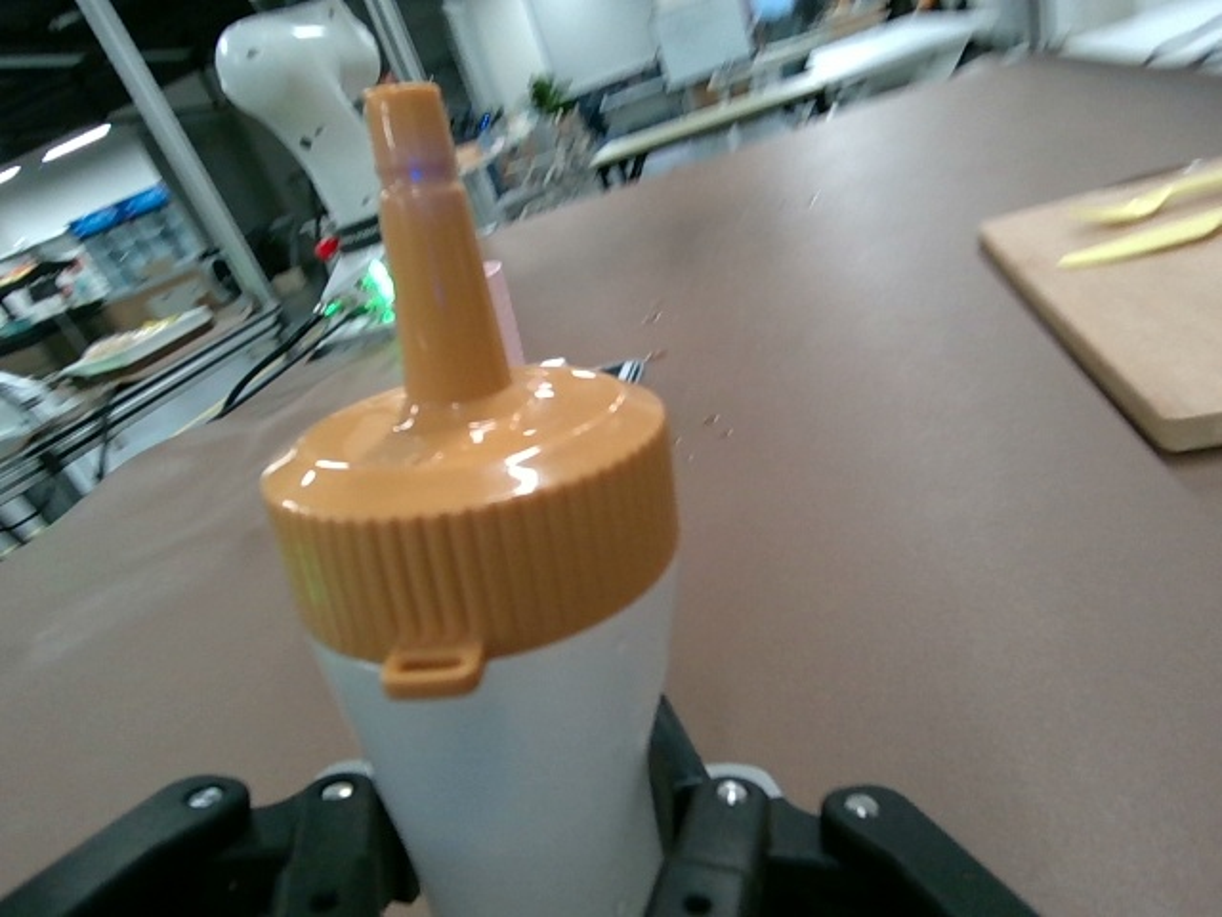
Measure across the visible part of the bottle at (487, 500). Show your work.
Actual span ≈ 4.6 cm
Opposite edges: (266, 500), (674, 500)
Span in the image = 674 - 266 = 408 px
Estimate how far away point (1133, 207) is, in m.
0.473
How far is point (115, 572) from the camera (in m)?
0.560
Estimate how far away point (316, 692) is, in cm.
33.8
